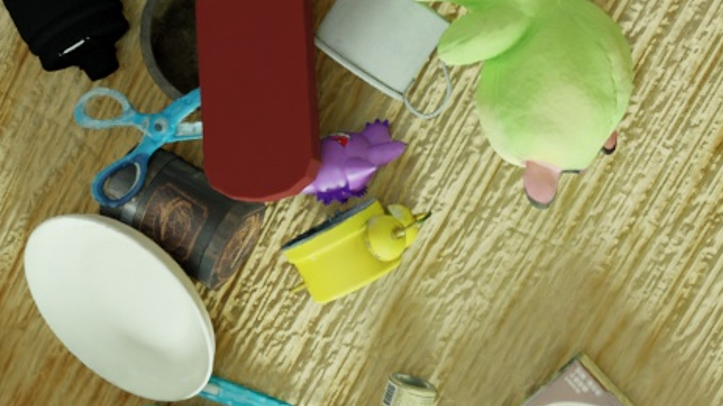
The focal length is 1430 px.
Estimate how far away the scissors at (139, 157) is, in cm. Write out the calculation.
Edge pixels: (74, 122), (201, 122)
Actual size parallel to the image plane: about 9.7 cm
Size in the image = 201 - 74 = 127 px
Distance from the camera = focal length * actual size / size in the image = 1430 * 9.7 / 127 = 109.2 cm
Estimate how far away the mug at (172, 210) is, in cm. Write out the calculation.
Edge pixels: (147, 166), (255, 245)
Actual size parallel to the image plane: about 10.6 cm
Size in the image = sqrt((255 - 147)^2 + (245 - 166)^2) = 134 px
Distance from the camera = focal length * actual size / size in the image = 1430 * 10.6 / 134 = 113.1 cm
